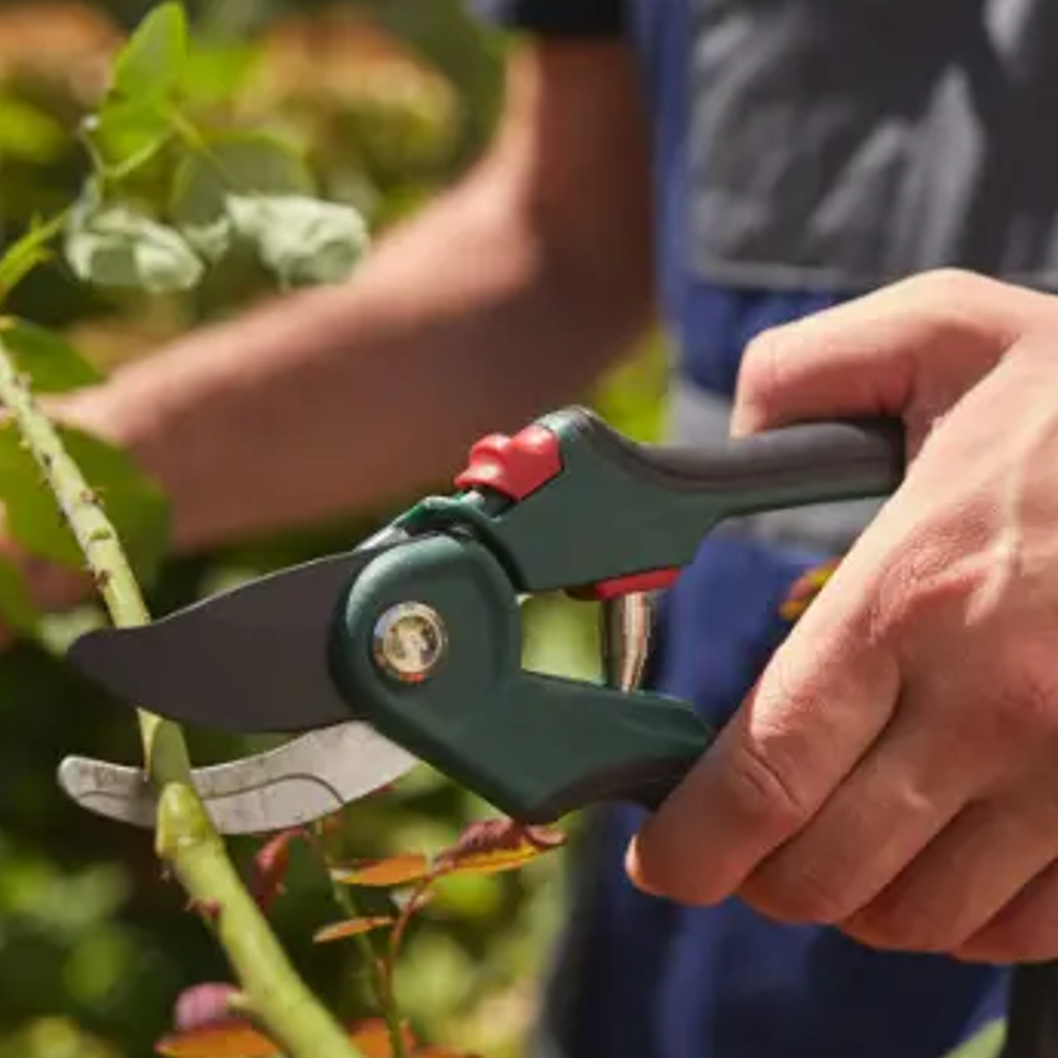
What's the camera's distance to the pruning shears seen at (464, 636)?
644 mm

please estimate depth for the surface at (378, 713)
644 mm

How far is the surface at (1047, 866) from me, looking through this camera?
656 mm

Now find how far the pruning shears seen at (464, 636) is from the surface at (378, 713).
20 mm

